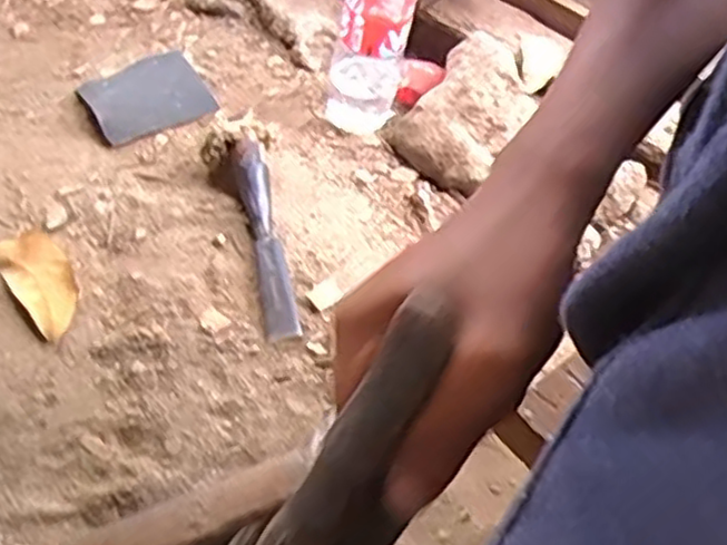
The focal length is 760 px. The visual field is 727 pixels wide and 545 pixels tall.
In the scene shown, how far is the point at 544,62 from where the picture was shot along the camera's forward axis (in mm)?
714

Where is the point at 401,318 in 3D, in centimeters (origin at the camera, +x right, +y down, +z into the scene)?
(1.2, 1.4, 24.2)

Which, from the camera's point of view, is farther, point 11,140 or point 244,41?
point 244,41

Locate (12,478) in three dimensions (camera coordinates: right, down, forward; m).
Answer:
(-0.225, 0.132, 0.481)

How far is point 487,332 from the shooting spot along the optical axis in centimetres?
23.6

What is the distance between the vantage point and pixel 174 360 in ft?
1.743

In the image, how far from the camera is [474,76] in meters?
0.678

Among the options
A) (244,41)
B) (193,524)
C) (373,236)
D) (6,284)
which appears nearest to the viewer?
(193,524)

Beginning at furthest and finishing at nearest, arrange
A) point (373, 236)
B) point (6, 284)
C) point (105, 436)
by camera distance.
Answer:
point (373, 236)
point (6, 284)
point (105, 436)

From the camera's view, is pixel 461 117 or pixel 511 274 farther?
pixel 461 117

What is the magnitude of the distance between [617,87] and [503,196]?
6.3 cm

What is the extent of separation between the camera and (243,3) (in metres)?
0.805

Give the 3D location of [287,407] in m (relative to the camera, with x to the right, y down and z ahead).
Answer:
(-0.052, 0.091, 0.518)

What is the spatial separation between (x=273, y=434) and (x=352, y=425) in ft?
0.883

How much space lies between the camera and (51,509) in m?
0.469

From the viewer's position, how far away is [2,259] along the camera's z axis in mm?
568

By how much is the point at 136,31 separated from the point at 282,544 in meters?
0.674

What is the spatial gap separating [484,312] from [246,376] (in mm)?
322

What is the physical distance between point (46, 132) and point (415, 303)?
0.553m

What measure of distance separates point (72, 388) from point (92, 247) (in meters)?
0.122

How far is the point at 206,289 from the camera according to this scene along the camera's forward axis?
572mm

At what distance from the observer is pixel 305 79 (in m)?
0.751

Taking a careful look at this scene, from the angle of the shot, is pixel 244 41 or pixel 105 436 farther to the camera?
pixel 244 41
